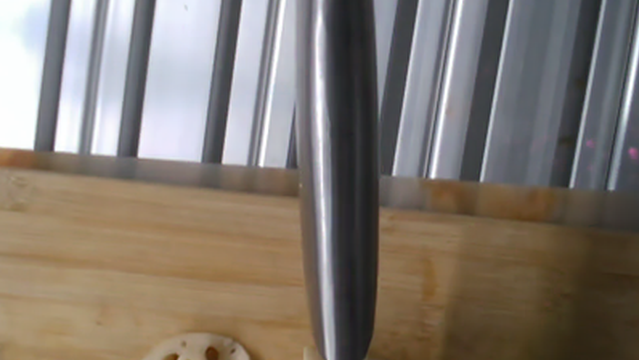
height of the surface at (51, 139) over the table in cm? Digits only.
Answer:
0.0
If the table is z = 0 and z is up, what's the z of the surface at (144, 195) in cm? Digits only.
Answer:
1.7
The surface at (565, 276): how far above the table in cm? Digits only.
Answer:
1.7
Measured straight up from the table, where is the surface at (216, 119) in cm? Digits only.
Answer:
0.0
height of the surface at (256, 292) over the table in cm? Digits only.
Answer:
1.7
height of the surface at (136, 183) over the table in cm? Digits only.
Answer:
1.7
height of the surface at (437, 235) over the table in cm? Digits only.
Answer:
1.7
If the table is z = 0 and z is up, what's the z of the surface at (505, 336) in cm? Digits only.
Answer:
1.7
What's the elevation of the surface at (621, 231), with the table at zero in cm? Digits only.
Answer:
1.5
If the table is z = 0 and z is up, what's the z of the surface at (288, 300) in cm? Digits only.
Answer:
1.7
